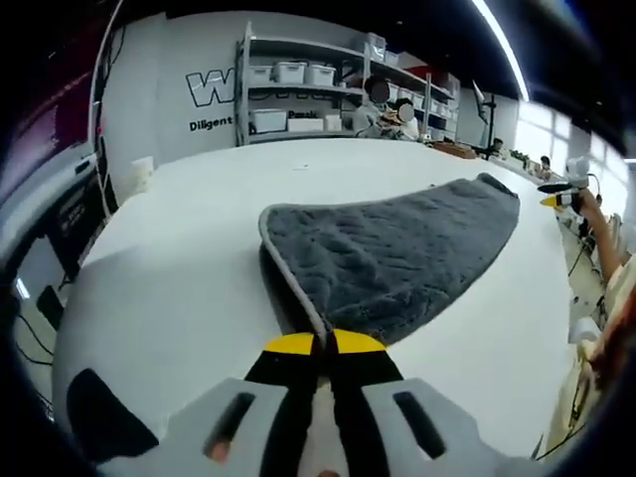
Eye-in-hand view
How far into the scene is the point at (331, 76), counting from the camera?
186 centimeters
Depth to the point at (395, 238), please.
20 centimeters
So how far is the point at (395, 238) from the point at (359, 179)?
25 centimeters
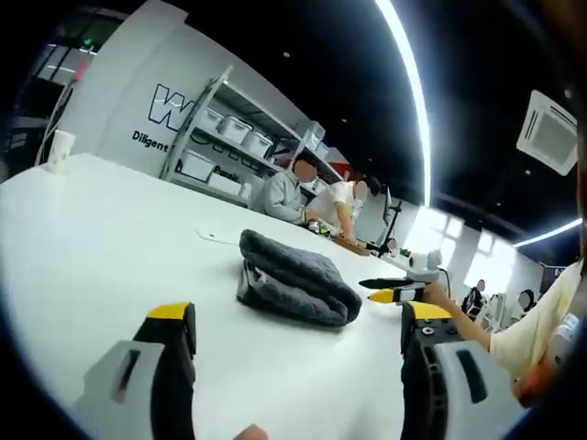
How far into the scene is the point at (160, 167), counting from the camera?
191 centimeters
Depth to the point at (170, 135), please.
184 centimeters
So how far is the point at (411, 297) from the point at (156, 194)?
70 centimeters
